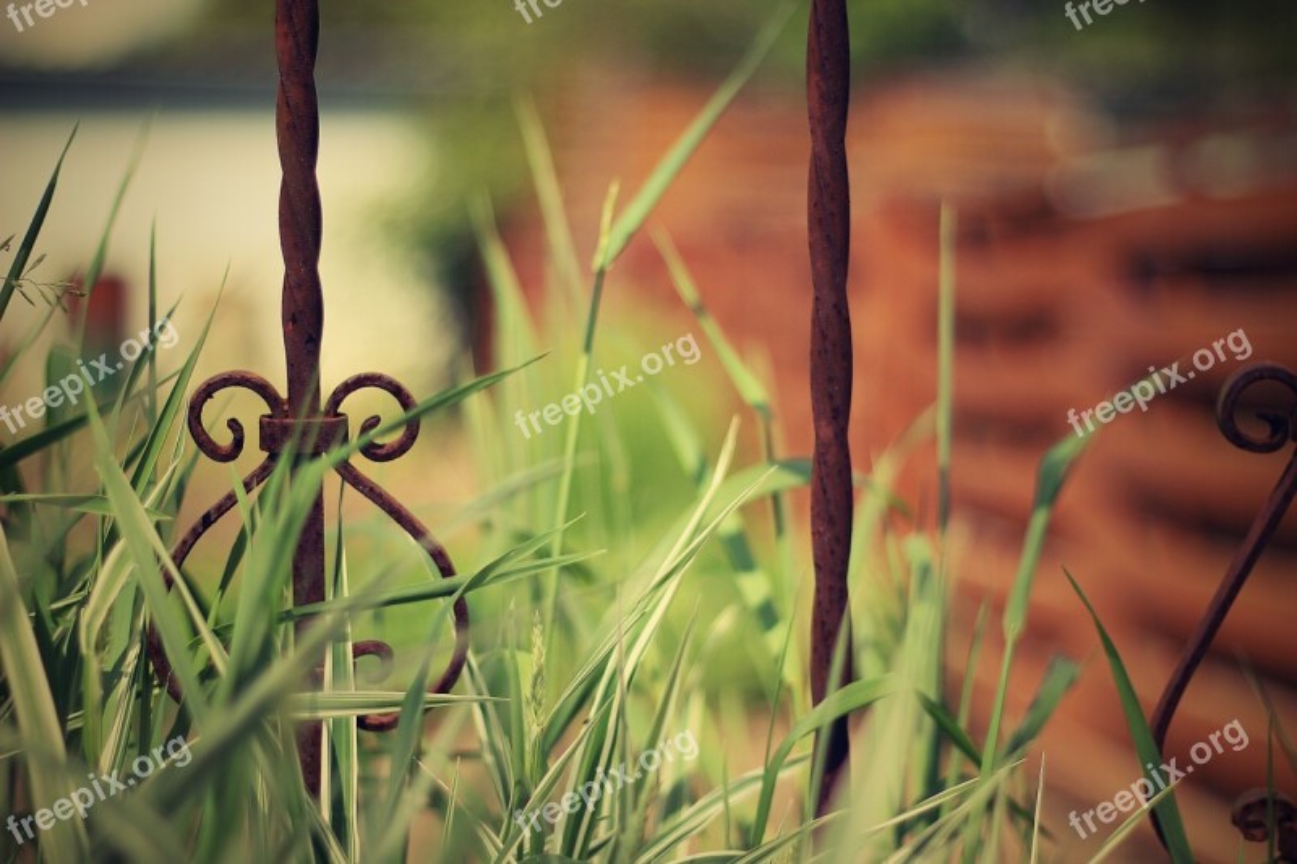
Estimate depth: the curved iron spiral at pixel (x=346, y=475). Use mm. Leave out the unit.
533

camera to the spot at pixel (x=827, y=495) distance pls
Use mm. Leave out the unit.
540

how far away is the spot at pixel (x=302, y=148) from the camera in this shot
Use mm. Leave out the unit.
529

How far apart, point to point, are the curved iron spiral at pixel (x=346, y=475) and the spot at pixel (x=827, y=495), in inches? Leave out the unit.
5.8

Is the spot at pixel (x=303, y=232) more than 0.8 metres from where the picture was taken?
no

